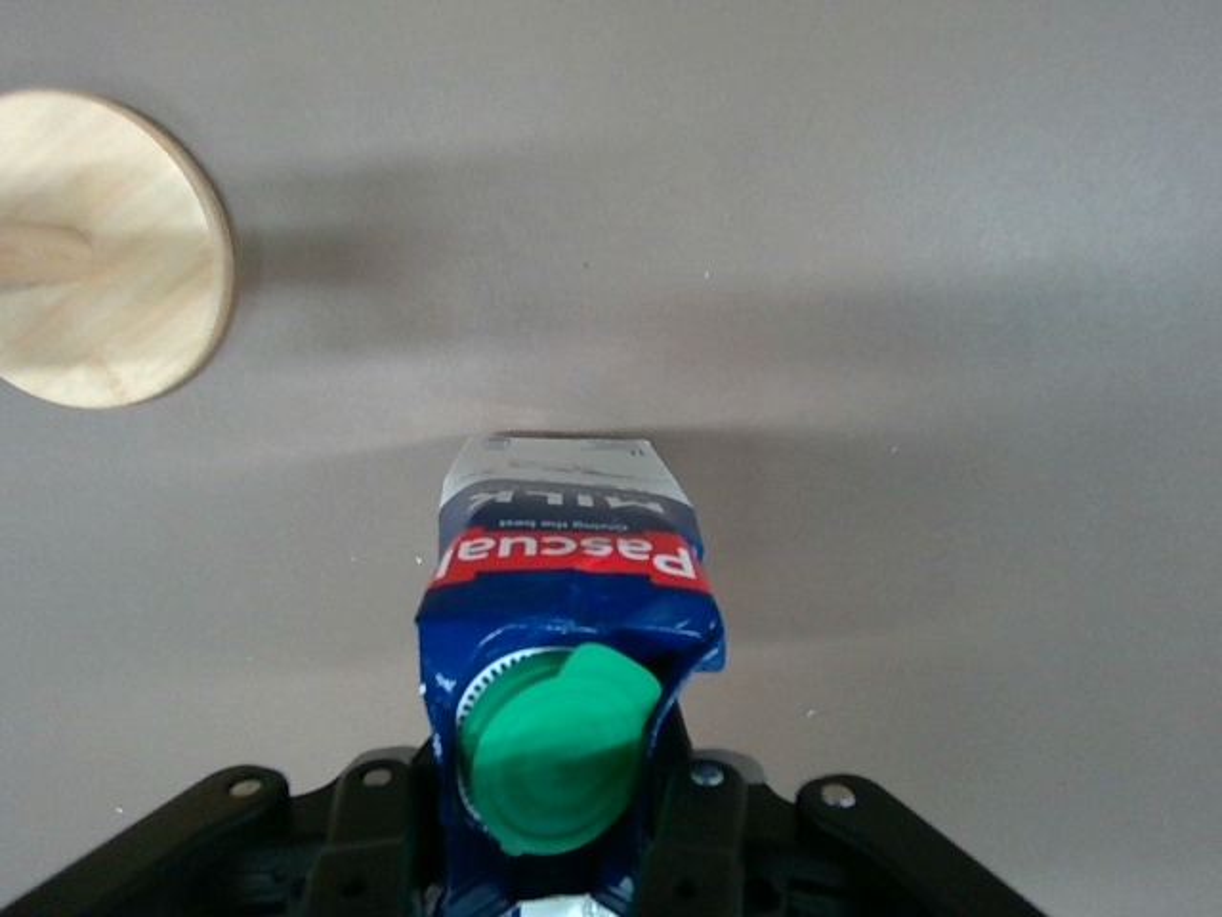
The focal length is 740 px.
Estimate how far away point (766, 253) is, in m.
0.30
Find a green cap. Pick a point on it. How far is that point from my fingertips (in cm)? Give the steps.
Where the fingertips would meet: at (570, 746), depth ≈ 16.4 cm
Green cap: at (554, 734), depth ≈ 11.5 cm
Ahead = object depth - fingertip depth = 11.5 - 16.4 = -4.9 cm
Right of the fingertips ≈ 0.1 cm
Down from the fingertips ≈ -2.1 cm
Total distance = √(ahead² + right² + down²) = √((-4.9)² + 0.1² + (-2.1)²) = 5.3 cm
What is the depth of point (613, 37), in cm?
28.1
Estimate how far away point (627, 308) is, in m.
0.30
